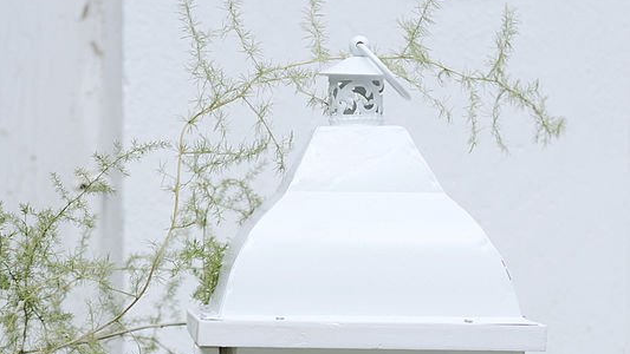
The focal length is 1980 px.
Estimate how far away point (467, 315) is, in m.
1.01
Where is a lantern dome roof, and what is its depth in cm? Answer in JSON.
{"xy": [367, 253], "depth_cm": 101.6}
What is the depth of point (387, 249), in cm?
101.7
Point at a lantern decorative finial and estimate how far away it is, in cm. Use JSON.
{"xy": [361, 85], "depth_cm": 108.4}
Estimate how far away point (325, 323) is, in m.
1.00
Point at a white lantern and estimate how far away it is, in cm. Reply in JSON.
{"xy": [368, 323], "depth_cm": 100.2}
